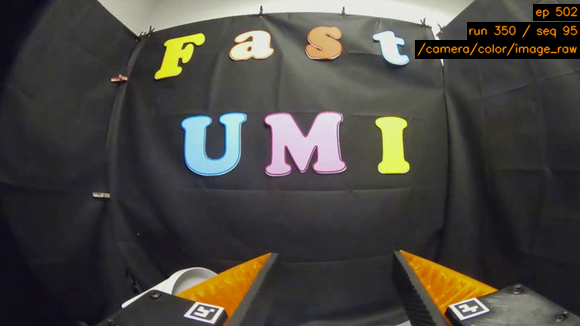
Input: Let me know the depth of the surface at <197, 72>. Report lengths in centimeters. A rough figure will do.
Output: 108 centimeters
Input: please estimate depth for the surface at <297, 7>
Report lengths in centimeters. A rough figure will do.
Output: 112 centimeters
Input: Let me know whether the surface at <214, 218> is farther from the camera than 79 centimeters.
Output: Yes
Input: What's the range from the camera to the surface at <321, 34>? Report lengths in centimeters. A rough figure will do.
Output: 107 centimeters
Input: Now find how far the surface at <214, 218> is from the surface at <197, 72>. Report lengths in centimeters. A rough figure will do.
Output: 85 centimeters
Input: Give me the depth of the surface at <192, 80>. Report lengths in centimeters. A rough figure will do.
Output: 108 centimeters
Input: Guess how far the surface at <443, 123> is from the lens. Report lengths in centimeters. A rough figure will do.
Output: 95 centimeters
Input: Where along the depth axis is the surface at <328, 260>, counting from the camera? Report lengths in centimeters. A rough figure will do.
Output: 95 centimeters
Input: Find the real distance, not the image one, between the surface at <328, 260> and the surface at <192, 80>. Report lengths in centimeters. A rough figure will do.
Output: 123 centimeters
